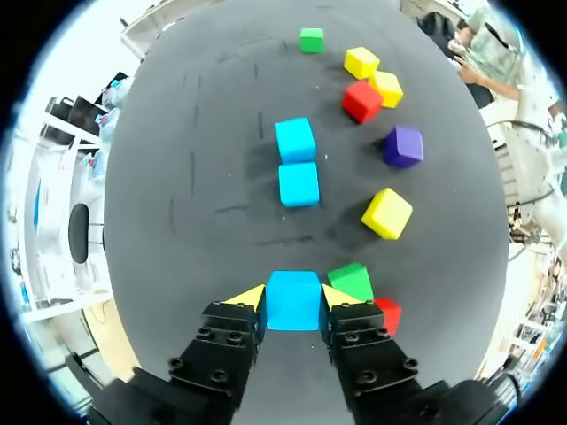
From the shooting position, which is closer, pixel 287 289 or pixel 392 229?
pixel 287 289

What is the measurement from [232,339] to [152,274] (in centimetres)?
19.6

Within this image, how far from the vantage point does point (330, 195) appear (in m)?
0.171

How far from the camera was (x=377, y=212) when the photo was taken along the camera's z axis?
13.8cm

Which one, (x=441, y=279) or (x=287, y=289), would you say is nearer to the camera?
(x=287, y=289)

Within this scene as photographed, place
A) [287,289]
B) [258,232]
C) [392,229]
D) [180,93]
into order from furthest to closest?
[180,93] > [258,232] > [392,229] > [287,289]

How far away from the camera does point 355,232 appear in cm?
16.7

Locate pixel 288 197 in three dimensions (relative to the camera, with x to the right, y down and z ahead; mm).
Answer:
(-3, -15, 144)

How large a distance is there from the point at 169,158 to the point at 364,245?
244mm

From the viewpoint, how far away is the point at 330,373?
6.18 inches

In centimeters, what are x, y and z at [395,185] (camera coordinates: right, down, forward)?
(10.5, -3.2, 16.7)

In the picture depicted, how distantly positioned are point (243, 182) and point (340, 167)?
0.096 m

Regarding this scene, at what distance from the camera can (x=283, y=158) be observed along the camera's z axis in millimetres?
154

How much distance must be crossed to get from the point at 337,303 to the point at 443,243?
165 mm

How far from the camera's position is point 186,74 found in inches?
7.88

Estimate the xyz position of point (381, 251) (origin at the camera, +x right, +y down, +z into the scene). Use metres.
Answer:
(0.086, 0.034, 0.164)

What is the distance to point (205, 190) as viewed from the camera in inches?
7.13

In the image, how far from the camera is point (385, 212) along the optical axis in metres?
0.137

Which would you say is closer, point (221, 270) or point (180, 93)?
point (221, 270)

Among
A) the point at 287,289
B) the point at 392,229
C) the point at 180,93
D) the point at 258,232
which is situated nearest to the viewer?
the point at 287,289

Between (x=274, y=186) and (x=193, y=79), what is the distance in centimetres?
22.6

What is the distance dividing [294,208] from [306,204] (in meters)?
0.020

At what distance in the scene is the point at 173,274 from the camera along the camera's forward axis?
17.8 centimetres
